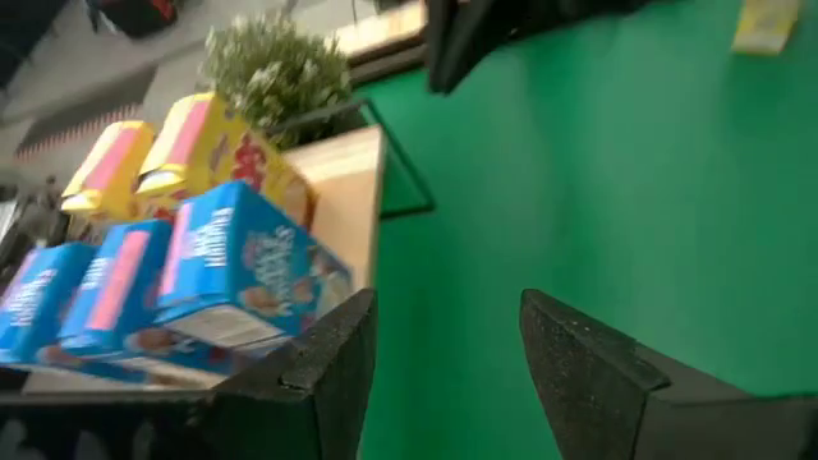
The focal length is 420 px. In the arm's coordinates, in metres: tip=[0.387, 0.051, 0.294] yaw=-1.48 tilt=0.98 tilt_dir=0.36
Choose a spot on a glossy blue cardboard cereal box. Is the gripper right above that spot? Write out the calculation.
Glossy blue cardboard cereal box: pixel (38, 295)
Spot straight below the gripper: (562, 437)
Gap right in the image ≈ -0.249 m
Gap up in the image ≈ 0.055 m
Image right, in the arm's axes = (cos(yaw), sin(yaw)) = (cos(-1.48), sin(-1.48)) = (0.091, -0.996)
Image up, in the arm's axes = (-sin(yaw), cos(yaw)) = (0.996, 0.091)
Move = gap right × image right + gap up × image up = -0.249 × (0.091, -0.996) + 0.055 × (0.996, 0.091) = (0.032, 0.253) m
New position = tip + move = (0.387, 0.051) + (0.032, 0.253) = (0.419, 0.304) m
Length of the move = √(0.032² + 0.253²) = 0.255 m
Lined up (within 0.02 m)? 0.255 ≥ 0.02, so no
